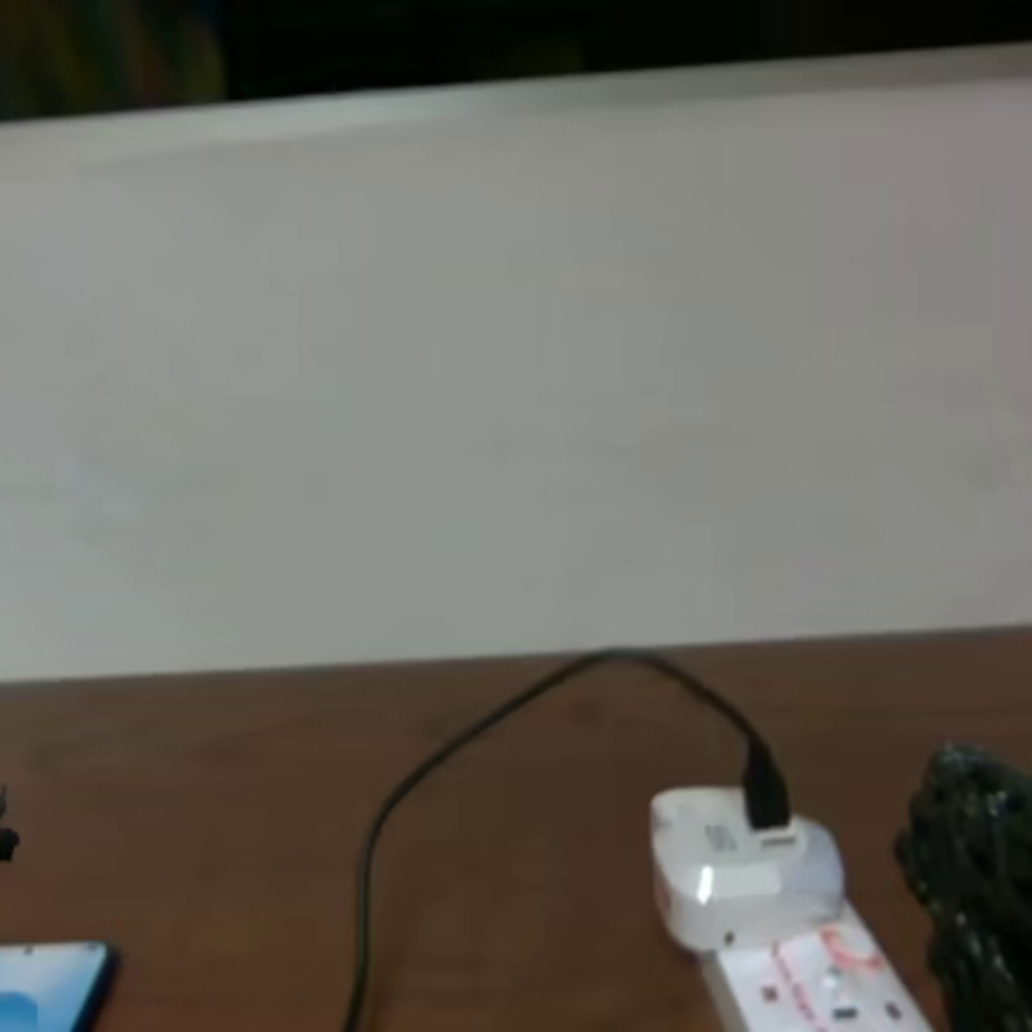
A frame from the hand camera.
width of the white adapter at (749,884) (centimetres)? 6.8 centimetres
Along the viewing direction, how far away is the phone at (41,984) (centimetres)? 38.0 centimetres
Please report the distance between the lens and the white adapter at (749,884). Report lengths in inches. 13.6 inches
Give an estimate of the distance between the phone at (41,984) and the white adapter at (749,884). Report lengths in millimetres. 286 millimetres
